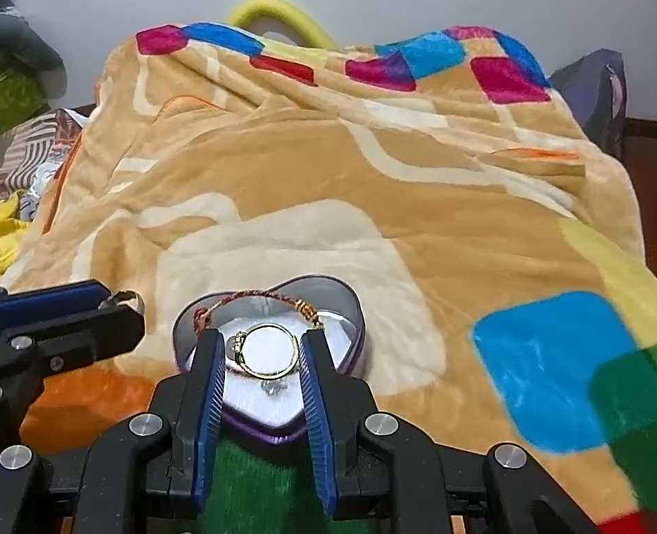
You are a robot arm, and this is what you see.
Q1. ok so the spot at (x=299, y=140) and the spot at (x=386, y=70), which one is further away from the camera in this shot
A1. Looks like the spot at (x=386, y=70).

Q2. Depth reading at the spot at (x=373, y=88)?
A2. It's about 63.0cm away.

Q3. is the spot at (x=597, y=357) closer than 10cm to the camera
Yes or no?
A3. No.

